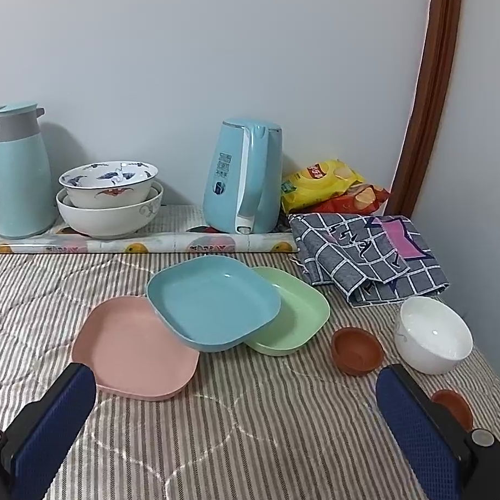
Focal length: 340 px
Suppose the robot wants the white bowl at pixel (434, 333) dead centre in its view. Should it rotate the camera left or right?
right
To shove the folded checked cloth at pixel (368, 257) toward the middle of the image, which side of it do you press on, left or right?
right
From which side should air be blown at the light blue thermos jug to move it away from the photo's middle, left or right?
right
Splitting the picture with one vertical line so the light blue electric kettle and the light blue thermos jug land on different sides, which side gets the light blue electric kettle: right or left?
right
